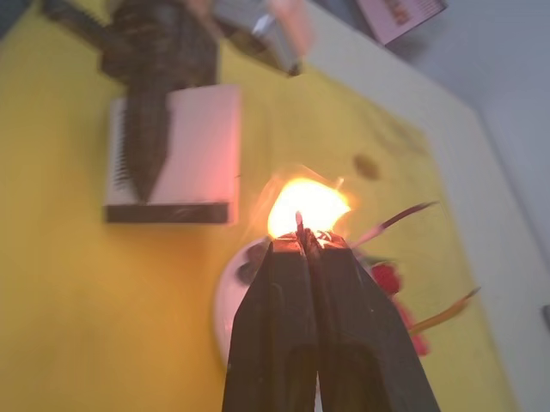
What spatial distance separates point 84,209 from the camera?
193 millimetres

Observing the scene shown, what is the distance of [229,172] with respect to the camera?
0.189 m

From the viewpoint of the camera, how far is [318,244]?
0.271ft

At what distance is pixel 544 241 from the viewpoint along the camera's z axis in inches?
25.54

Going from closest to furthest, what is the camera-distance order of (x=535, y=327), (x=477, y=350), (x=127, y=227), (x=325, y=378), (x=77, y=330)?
(x=325, y=378) → (x=77, y=330) → (x=127, y=227) → (x=477, y=350) → (x=535, y=327)

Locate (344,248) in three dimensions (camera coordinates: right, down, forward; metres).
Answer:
(0.017, 0.011, 0.081)

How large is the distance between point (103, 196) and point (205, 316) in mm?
95

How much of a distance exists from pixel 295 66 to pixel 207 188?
0.097m

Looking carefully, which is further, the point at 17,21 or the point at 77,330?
the point at 17,21

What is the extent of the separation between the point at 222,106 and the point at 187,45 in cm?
4.4

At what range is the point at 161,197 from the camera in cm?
19.4

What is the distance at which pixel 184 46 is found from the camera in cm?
19.6

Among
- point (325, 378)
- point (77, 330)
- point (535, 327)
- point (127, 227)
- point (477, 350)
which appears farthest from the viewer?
point (535, 327)

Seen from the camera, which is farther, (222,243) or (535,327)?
(535,327)

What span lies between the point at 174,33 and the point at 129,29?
27 mm

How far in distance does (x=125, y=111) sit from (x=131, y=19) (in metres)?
0.052

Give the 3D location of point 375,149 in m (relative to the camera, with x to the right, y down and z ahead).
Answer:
(0.129, -0.070, 0.429)

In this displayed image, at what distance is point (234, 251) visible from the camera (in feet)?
0.769

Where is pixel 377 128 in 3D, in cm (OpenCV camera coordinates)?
(14.3, -10.5, 46.4)

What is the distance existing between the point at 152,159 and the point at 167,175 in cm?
1.2

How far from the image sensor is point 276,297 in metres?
0.067

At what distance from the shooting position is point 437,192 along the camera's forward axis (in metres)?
0.468

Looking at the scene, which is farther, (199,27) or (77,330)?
(199,27)
